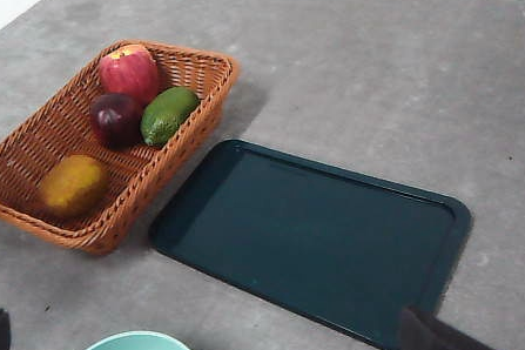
(1) If you measured straight from the tray at (313, 240) to the wicker basket at (19, 188) with a ruler, what would you get? Report lengths in centimetres. Digits only.
Solution: 33
(2) What's the minimum gripper opening that fits around the yellow-brown fruit at (73, 186)? Report lengths in centimetres. Digits only.
Solution: 7
(3) How far is the yellow-brown fruit at (73, 186) from the desk at (383, 58)? Report lengths in centimetres. Digits only.
Solution: 40
